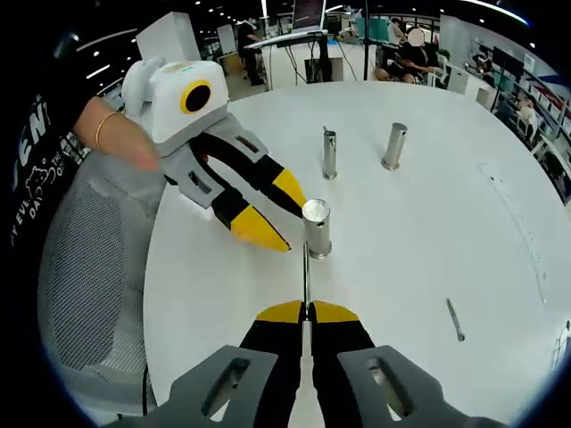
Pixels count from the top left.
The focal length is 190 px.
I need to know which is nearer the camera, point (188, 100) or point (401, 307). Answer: Point (188, 100)
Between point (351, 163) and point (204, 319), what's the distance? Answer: 10.2 in
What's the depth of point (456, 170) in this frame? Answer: 8.7 in
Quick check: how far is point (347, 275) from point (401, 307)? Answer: 2.4 in
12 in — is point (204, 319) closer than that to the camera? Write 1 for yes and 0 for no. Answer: 1
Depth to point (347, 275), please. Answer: 6.5 in
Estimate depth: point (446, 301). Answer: 5.1 in
